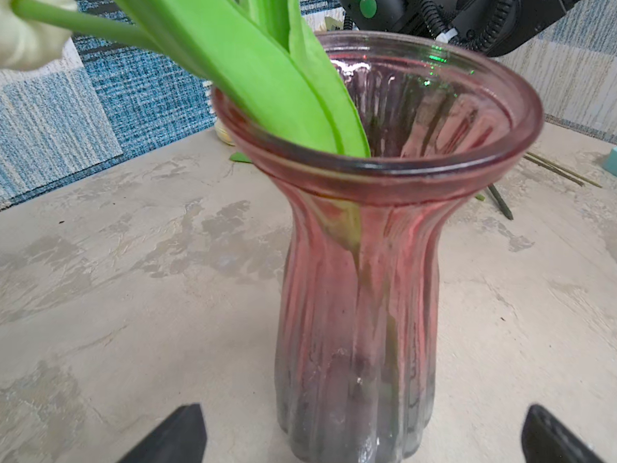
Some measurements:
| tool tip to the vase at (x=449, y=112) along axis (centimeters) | 7.6 |
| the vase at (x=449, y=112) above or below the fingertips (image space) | above |
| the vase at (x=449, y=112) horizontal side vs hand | right |
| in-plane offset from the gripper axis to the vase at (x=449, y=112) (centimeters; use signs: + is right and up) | 3.6, 6.4 |
